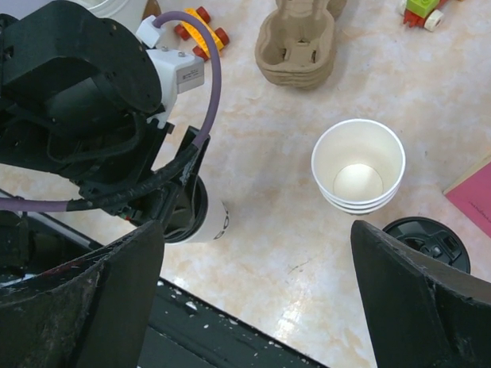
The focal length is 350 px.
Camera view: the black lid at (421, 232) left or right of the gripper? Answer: Right for the black lid at (421, 232).
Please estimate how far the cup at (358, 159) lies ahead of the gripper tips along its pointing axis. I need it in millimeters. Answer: 215 millimeters along the approach axis.
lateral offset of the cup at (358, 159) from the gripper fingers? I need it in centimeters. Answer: Roughly 12.0 centimeters to the right for the cup at (358, 159).
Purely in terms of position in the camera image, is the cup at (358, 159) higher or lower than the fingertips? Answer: In the camera image, the cup at (358, 159) appears higher than the fingertips.
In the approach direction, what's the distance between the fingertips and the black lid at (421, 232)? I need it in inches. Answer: Estimated 3.5 inches.
